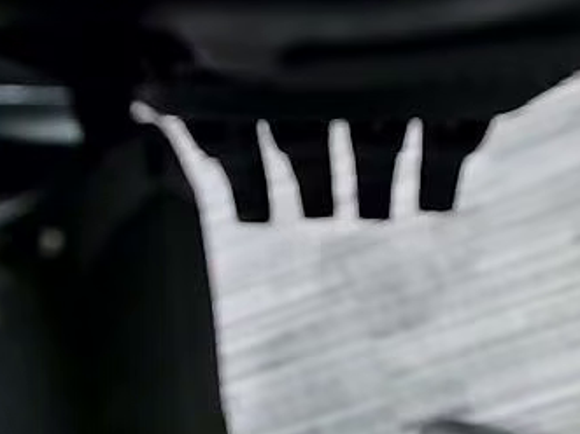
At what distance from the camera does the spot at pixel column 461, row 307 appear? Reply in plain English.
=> From where the picture was taken, the spot at pixel column 461, row 307 is about 58.9 centimetres away.
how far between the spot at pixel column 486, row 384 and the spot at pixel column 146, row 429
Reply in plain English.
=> As the crow flies, the spot at pixel column 486, row 384 to the spot at pixel column 146, row 429 is 58.3 centimetres.
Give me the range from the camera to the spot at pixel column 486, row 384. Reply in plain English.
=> Along the camera's viewing axis, the spot at pixel column 486, row 384 is 56.9 centimetres out.
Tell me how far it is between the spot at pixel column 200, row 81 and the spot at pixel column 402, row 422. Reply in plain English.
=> The estimated distance from the spot at pixel column 402, row 422 to the spot at pixel column 200, row 81 is 59.7 centimetres.
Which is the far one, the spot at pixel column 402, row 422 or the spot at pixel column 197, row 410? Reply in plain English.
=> Between the spot at pixel column 197, row 410 and the spot at pixel column 402, row 422, the one that lies farther from the camera is the spot at pixel column 402, row 422.
